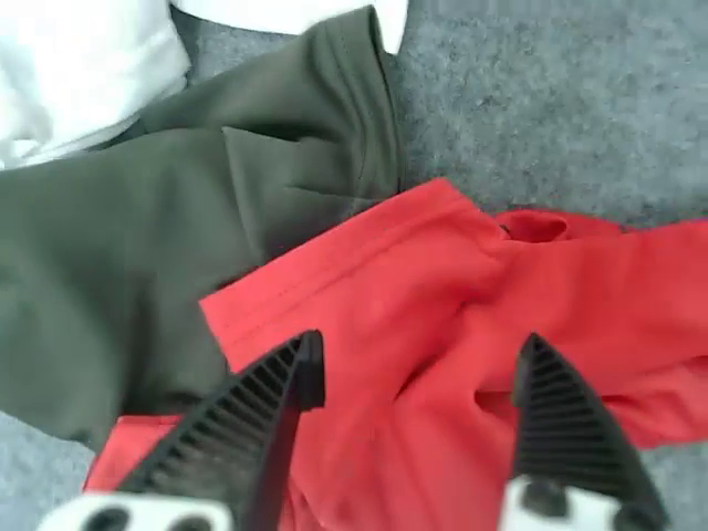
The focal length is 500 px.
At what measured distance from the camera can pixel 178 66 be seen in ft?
0.62

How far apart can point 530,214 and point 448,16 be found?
0.281ft

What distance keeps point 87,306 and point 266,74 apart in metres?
0.10

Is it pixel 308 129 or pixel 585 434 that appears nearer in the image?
pixel 585 434

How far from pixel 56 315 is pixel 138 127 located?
79 millimetres

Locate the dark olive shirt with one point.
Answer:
(134,243)

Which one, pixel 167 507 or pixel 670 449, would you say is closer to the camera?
pixel 167 507

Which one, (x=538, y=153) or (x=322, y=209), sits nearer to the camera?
(x=322, y=209)

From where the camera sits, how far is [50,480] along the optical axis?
8.72 inches

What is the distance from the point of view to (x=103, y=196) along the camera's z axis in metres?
0.15

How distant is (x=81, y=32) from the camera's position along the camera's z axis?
17.4 centimetres

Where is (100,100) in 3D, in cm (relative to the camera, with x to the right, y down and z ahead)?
(-8.9, -5.9, 17.8)

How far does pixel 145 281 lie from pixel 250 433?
84 millimetres

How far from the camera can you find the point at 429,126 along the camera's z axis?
8.08 inches

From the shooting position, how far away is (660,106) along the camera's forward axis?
8.15 inches

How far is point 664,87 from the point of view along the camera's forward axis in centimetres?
20.6

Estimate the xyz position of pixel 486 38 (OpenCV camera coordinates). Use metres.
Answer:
(0.054, -0.092, 0.202)

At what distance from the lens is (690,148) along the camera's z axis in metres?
0.21
